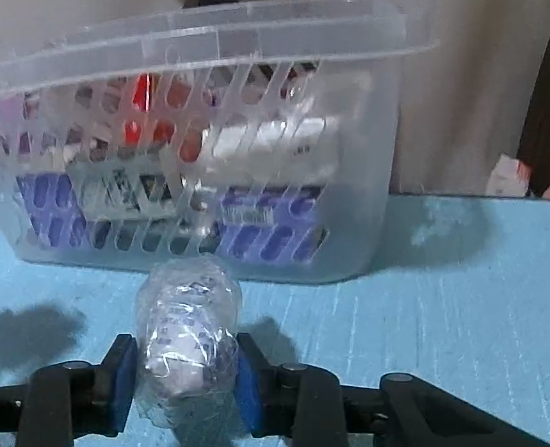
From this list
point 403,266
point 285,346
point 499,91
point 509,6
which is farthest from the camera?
point 499,91

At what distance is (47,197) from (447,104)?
99.3 centimetres

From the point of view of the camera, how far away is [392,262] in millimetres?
252

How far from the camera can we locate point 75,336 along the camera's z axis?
8.42 inches

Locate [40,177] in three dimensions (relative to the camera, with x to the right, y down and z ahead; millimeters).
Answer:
(-128, -26, 238)

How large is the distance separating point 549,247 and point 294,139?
0.174 metres

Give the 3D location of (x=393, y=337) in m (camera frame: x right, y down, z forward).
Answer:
(0.053, 0.049, 0.202)

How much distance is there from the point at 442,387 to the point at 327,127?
115 millimetres

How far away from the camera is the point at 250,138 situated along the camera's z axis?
0.202m

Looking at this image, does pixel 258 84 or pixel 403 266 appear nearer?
pixel 258 84

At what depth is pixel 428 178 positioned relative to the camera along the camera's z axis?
1.123 metres

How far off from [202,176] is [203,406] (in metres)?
0.122

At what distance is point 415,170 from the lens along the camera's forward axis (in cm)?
110.5

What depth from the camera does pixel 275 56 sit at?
0.169 meters

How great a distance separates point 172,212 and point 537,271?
20.0 centimetres

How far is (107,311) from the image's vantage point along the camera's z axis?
232 millimetres

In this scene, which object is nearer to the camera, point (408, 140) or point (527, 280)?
point (527, 280)

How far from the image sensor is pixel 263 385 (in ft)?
0.329

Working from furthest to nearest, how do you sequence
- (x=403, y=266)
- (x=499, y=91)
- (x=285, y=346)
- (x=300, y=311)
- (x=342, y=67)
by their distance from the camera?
(x=499, y=91)
(x=403, y=266)
(x=300, y=311)
(x=285, y=346)
(x=342, y=67)

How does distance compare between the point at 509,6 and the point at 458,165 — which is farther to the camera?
the point at 458,165

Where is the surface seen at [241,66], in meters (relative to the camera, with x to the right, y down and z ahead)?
(-0.012, -0.062, 0.180)

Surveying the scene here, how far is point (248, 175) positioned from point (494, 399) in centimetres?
14.3

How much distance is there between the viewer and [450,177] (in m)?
1.129
